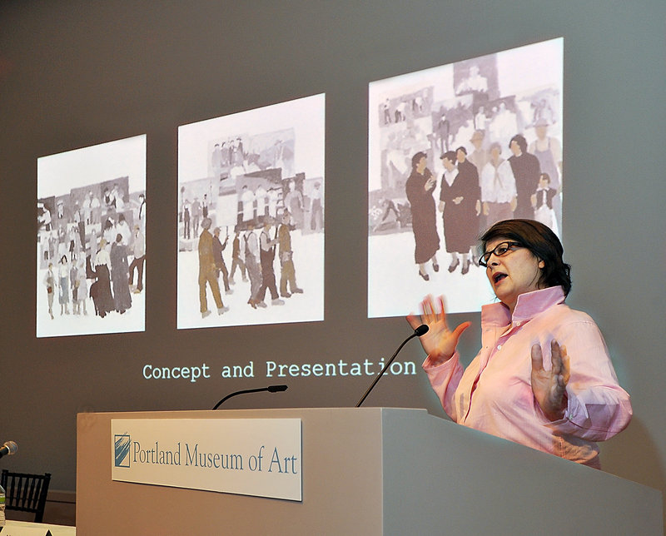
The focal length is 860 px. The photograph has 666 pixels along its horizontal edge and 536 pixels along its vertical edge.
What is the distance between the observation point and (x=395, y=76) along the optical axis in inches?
162

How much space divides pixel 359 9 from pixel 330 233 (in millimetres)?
1128

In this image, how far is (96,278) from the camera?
5195 millimetres

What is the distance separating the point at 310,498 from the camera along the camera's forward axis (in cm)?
167

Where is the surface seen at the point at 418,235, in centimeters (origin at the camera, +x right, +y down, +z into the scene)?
(39, -15, 396)

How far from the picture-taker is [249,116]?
462 centimetres

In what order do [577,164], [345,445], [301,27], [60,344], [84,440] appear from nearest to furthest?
[345,445] → [84,440] → [577,164] → [301,27] → [60,344]

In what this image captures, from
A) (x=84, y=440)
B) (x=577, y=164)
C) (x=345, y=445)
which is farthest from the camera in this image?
(x=577, y=164)

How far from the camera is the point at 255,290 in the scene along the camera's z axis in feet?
14.7

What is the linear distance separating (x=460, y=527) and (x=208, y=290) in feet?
10.3

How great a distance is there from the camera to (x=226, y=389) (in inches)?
179

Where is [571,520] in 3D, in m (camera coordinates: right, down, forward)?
(0.54, 0.57, 1.94)

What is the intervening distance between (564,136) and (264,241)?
166cm

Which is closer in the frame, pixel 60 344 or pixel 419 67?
pixel 419 67

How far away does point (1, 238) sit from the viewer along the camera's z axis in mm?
5793

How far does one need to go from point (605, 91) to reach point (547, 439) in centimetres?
167

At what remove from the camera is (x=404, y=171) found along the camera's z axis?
402 centimetres

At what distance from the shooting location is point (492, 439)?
1.78 metres

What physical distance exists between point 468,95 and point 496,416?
5.81 ft

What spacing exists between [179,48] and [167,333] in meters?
1.65

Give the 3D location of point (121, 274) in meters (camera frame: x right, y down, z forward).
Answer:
(-1.25, 0.04, 5.09)

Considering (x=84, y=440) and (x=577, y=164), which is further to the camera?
(x=577, y=164)

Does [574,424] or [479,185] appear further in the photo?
[479,185]
